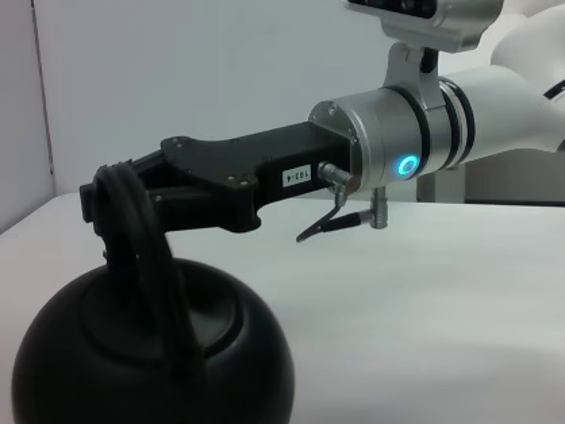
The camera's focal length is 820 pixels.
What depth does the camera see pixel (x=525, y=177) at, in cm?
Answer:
254.9
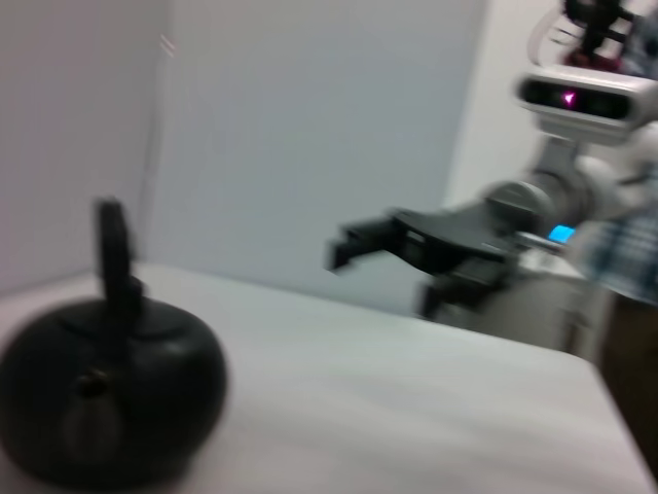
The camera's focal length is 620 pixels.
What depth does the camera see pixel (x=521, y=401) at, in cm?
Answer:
57.2
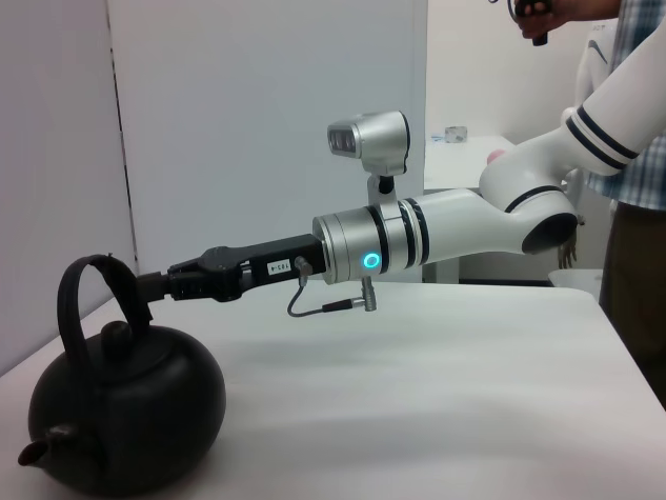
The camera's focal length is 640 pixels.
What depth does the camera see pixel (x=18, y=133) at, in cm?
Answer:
65.1
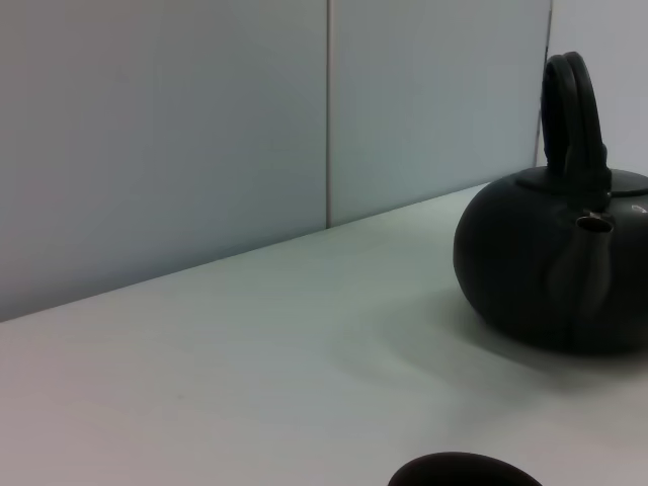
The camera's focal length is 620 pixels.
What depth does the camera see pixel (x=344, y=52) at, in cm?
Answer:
55.6
